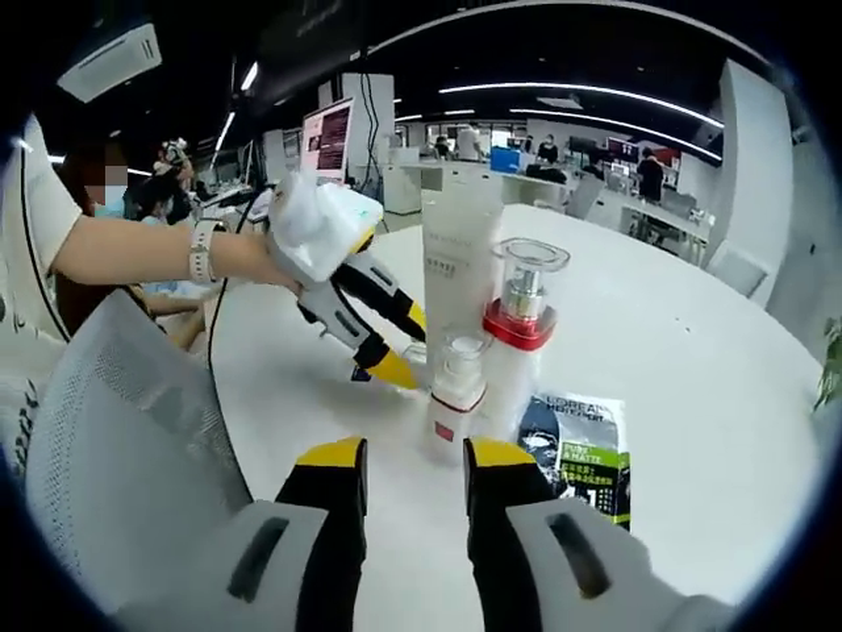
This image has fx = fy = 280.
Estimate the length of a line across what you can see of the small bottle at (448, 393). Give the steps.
Actual span ≈ 2.9 cm
Endpoints: (431, 389), (479, 401)
Span in pixels = √((479 − 431)² + (401 − 389)²) = 49 px
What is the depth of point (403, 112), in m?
4.385
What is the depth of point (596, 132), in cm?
333.8
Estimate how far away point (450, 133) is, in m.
4.513
